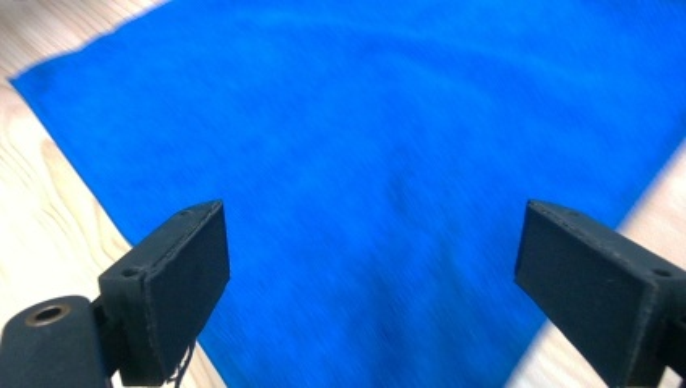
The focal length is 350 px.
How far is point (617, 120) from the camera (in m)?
0.17
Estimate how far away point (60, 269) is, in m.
0.15
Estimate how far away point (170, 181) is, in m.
0.17
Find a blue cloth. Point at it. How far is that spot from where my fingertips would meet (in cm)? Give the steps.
Where the fingertips would meet: at (370, 214), depth ≈ 11.2 cm
Blue cloth: at (389, 162), depth ≈ 16.0 cm
Forward = object depth − fingertip depth = 16.0 − 11.2 = 4.8 cm
Right of the fingertips ≈ 1.2 cm
Down from the fingertips ≈ -2.1 cm
Total distance = √(forward² + right² + down²) = √(4.8² + 1.2² + (-2.1)²) = 5.4 cm
